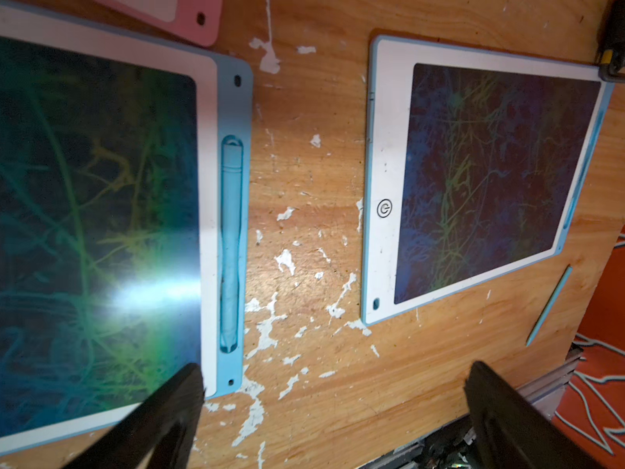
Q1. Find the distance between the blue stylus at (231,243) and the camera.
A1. 153 mm.

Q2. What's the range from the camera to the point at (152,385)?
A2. 164 mm.

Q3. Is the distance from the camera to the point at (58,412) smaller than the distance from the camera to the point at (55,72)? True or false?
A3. False.

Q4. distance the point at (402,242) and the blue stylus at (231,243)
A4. 126 mm.

